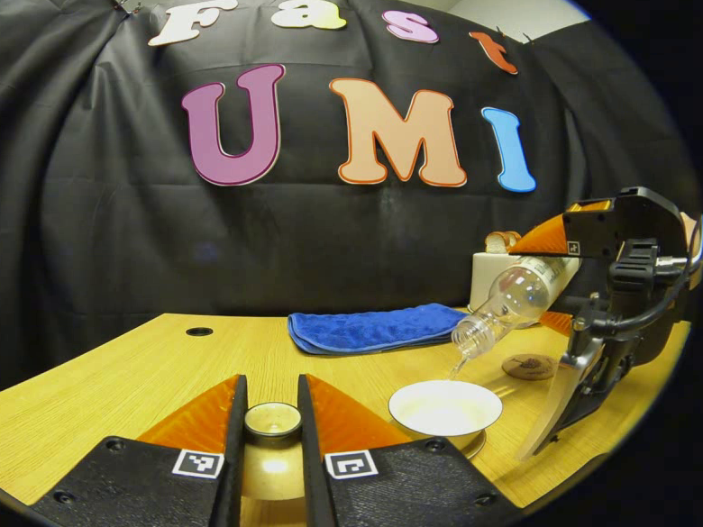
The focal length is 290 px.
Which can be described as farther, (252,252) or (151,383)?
(252,252)

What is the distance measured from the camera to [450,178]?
676mm

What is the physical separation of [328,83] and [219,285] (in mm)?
634

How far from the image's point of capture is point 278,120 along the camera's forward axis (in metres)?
0.554

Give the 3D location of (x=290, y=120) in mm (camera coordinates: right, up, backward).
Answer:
(-121, 378, -584)

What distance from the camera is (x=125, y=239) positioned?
518 millimetres

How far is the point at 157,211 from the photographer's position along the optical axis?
0.549 metres

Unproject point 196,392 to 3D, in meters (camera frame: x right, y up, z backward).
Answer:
(-0.168, -0.176, -0.270)

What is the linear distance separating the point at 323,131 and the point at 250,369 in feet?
1.890

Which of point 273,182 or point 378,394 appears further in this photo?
point 273,182

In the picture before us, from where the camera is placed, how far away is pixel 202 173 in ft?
1.851

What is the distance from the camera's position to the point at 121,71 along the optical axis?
0.424 metres

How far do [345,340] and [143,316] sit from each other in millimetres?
502

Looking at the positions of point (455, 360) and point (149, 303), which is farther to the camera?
point (149, 303)

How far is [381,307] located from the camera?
702 millimetres

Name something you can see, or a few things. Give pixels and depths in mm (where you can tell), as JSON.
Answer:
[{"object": "tan teacup lid", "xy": [272, 422]}, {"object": "round brown coaster", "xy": [530, 366]}, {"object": "pale wooden table", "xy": [131, 384], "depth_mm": 246}]

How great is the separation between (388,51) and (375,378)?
91.8cm

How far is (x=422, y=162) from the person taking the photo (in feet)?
2.163
